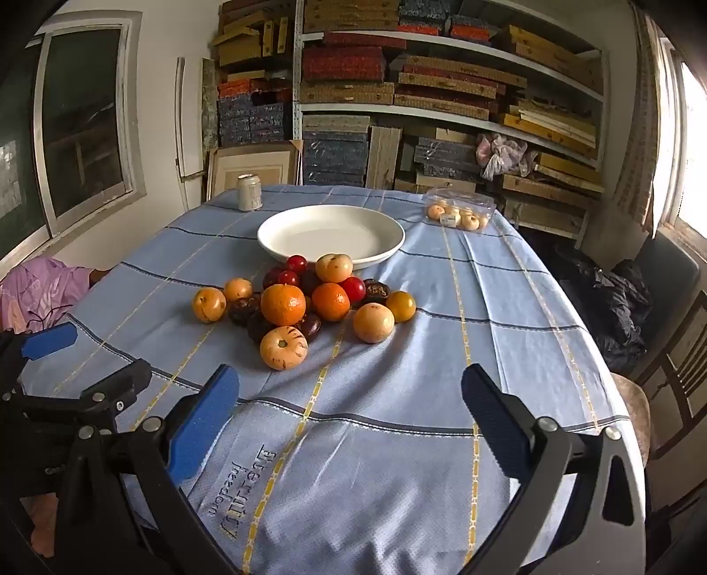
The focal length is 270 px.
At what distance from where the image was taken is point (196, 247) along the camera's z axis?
47.5 centimetres

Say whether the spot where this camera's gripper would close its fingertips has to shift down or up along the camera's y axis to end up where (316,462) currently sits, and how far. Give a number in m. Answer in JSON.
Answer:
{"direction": "down", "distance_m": 0.099}

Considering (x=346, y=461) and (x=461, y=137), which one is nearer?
(x=346, y=461)

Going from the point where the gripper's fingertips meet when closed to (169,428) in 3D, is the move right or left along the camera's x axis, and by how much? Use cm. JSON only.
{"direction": "left", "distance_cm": 5.4}

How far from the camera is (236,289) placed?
333 millimetres

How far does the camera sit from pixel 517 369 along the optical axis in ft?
0.856

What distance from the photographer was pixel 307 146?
4.727ft

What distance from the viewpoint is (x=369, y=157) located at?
4.701 feet

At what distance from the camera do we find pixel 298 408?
22.5cm

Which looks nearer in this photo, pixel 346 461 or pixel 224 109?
pixel 346 461

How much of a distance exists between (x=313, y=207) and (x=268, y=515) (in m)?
0.539

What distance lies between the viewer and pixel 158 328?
0.294m

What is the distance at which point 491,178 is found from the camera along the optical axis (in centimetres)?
121.2

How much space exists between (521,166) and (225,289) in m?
1.511

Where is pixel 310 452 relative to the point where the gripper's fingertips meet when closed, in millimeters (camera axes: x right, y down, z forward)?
(-32, 93, 61)

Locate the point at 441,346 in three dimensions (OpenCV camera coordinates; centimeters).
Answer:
(10.6, 6.3, 29.6)

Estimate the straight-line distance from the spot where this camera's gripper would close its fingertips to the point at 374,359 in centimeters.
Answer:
15.4

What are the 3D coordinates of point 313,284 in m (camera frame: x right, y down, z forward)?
(-0.043, -0.009, 0.332)

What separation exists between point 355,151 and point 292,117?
447 millimetres

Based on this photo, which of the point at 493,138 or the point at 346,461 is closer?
the point at 346,461

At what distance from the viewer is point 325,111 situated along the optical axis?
1334 millimetres

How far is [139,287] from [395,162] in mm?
1437

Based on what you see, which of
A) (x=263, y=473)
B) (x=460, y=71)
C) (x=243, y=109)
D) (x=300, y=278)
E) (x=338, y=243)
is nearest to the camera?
(x=263, y=473)

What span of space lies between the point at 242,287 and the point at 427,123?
1488 millimetres

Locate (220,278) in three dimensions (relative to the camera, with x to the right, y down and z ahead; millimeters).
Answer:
(-202, -20, 393)

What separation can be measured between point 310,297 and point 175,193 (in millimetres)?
1570

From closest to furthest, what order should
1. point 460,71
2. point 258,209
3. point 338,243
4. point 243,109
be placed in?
point 338,243, point 258,209, point 460,71, point 243,109
